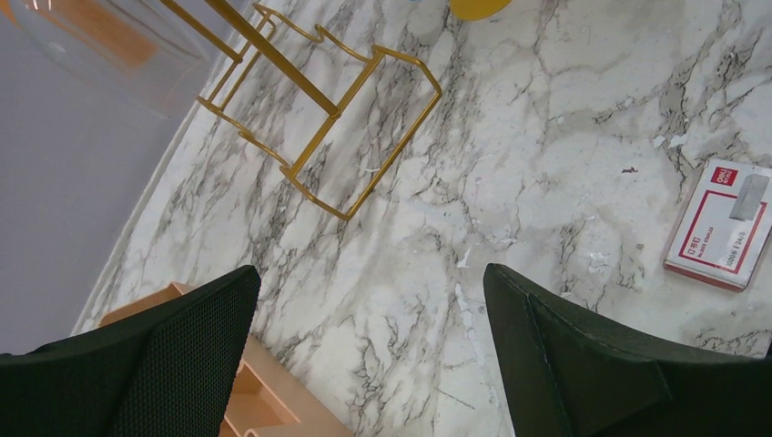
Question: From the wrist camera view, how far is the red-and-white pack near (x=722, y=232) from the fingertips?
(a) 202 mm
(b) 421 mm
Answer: a

